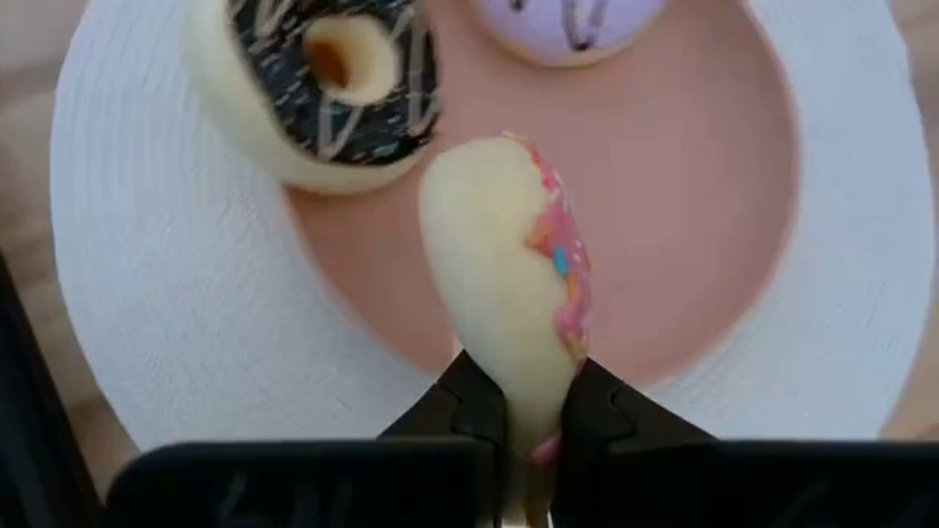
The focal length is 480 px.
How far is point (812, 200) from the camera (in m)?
0.21
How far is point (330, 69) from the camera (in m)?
0.15
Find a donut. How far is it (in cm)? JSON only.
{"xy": [314, 68], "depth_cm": 14.6}
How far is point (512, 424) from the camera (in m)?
0.08
